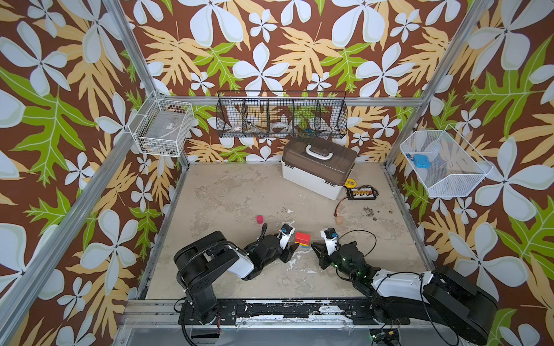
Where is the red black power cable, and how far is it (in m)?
(335, 214), 1.012 m
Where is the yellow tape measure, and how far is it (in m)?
(350, 183), 1.112 m
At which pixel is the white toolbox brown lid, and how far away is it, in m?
(320, 166), 0.964 m
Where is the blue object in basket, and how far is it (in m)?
(421, 161), 0.872 m
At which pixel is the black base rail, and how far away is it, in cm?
(360, 311), 76.0 cm
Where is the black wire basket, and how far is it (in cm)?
(244, 114), 98.5 cm
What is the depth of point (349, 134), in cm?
111.5
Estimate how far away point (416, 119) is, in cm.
101.4
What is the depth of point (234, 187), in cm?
111.8
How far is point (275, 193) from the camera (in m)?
1.095
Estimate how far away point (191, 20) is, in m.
0.731
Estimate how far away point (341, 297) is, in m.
0.799
